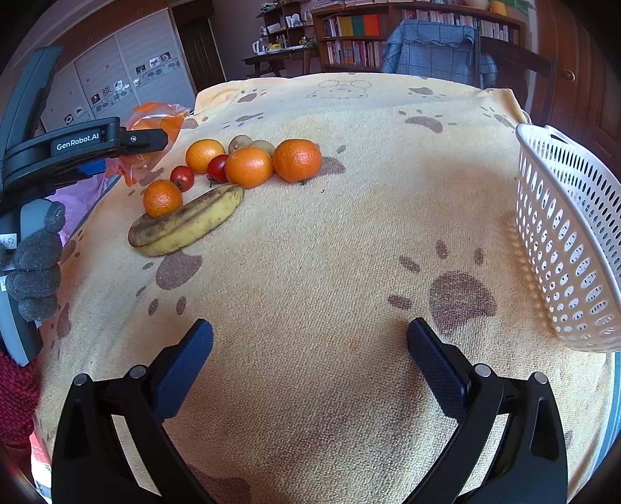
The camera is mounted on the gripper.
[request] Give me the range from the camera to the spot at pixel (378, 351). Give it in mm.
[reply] 107 mm.
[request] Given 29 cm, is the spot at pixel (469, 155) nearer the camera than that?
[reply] Yes.
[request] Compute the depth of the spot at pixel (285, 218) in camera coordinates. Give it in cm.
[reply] 17.2 cm.
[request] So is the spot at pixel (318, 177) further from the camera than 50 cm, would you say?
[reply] No.
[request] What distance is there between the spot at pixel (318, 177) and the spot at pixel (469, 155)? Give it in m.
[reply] 0.156 m.
